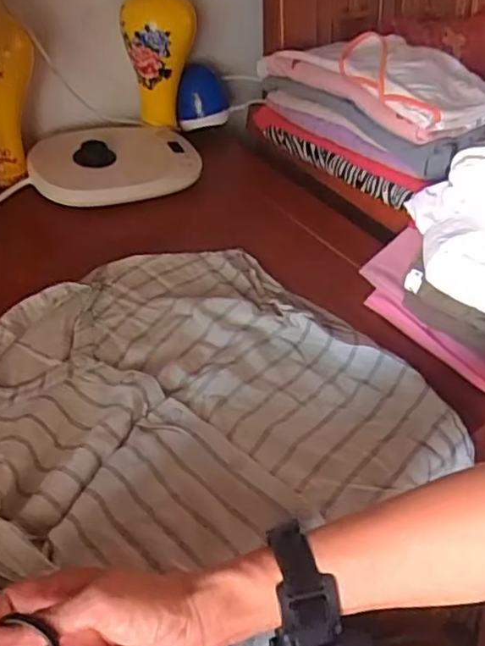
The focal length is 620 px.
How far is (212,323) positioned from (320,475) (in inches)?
7.66

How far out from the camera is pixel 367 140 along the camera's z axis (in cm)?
74.1

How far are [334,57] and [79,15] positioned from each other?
1.061ft

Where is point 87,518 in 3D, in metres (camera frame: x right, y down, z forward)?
(-0.117, 0.147, 0.461)

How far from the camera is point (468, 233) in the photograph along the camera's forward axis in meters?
0.590

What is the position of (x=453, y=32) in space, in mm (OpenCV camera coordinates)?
(343, -473, 1018)

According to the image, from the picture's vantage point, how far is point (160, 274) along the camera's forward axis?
0.694m

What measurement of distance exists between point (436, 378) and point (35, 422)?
0.401 metres

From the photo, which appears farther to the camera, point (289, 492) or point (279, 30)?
point (279, 30)

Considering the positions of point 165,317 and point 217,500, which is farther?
point 165,317

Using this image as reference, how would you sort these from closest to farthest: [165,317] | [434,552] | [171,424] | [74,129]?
[434,552] → [171,424] → [165,317] → [74,129]

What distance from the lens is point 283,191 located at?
882 millimetres

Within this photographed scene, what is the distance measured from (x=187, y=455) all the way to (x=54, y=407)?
124mm

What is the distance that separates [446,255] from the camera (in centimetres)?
59.7

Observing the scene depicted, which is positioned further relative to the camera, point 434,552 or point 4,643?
point 434,552

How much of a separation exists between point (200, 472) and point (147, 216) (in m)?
0.395

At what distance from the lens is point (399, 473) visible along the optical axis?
0.539m

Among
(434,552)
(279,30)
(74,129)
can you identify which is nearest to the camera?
(434,552)

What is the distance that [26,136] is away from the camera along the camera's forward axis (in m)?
0.794

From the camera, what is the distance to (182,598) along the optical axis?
36.1cm

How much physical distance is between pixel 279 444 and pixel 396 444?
10.6 centimetres

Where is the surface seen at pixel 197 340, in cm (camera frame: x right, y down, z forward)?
(-4.6, 1.8, 62.4)

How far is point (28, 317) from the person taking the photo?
0.612m
